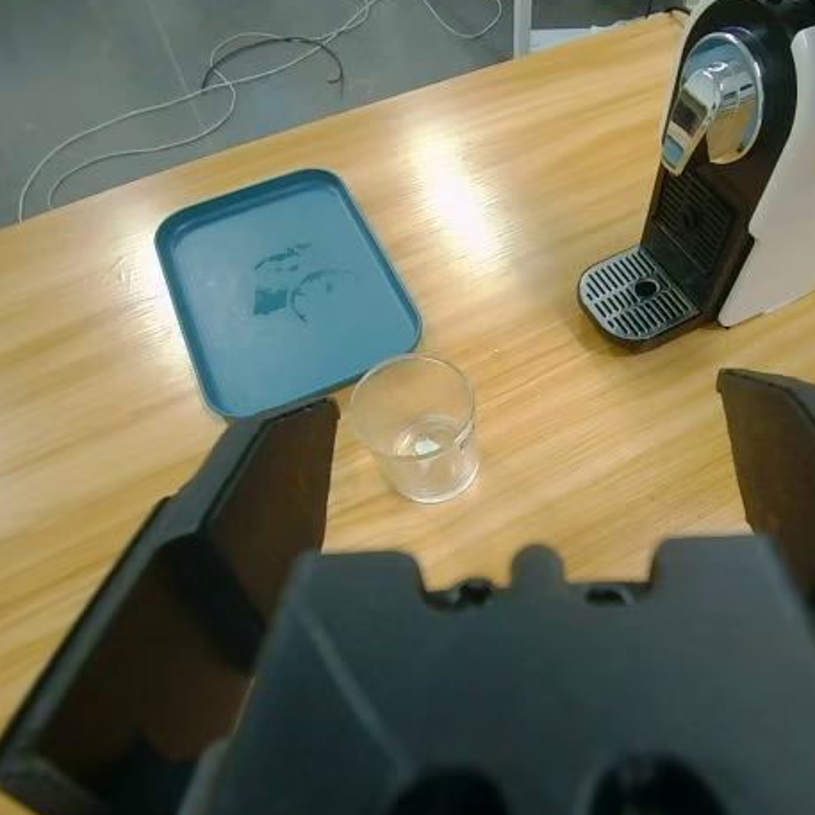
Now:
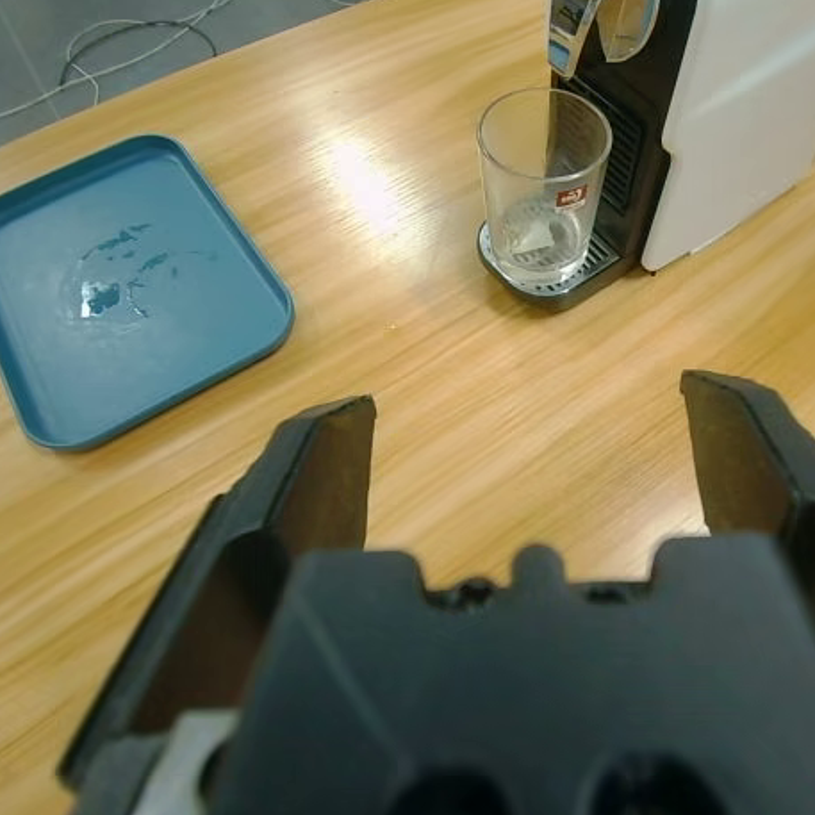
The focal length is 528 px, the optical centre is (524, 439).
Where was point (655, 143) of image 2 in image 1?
[742, 227]
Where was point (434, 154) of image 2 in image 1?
[547, 205]
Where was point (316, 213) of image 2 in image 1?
[445, 247]
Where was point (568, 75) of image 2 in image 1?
[677, 171]
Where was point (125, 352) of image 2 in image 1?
[286, 347]
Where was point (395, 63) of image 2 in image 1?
[521, 121]
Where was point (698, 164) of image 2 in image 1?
[779, 244]
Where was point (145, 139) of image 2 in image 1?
[313, 172]
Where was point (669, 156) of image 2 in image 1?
[753, 239]
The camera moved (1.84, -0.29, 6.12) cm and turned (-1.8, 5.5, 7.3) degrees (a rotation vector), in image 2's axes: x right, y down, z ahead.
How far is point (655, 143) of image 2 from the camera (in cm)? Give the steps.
Match in image 1: (742, 227)
Lens distortion: small
Corrected for the turn = (742, 227) rotated by (1.8, -5.5, -7.3) degrees = (659, 192)
Parallax in y = 192 - 143 = 49 px
Pixels from centre = 192 - 439 = -247 px
Depth = (focal length × move down - pixels from centre × move ahead) / parallax = (528 × (-0.29) - (-247) × 6.12) / 49 = (-153.12 - (-1511.64)) / 49 = 1358.52 / 49 = 27.7 cm
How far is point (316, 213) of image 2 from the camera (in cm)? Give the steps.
Match in image 1: (445, 247)
Lens distortion: small
Corrected for the turn = (445, 247) rotated by (1.8, -5.5, -7.3) degrees = (365, 239)
Parallax in x = 365 - 316 = 49 px
Pixels from centre = 365 - 524 = -159 px
Depth = (focal length × move right - pixels from centre × move ahead) / parallax = (528 × 1.84 - (-159) × 6.12) / 49 = (971.52 - (-973.08)) / 49 = 1944.6 / 49 = 39.7 cm
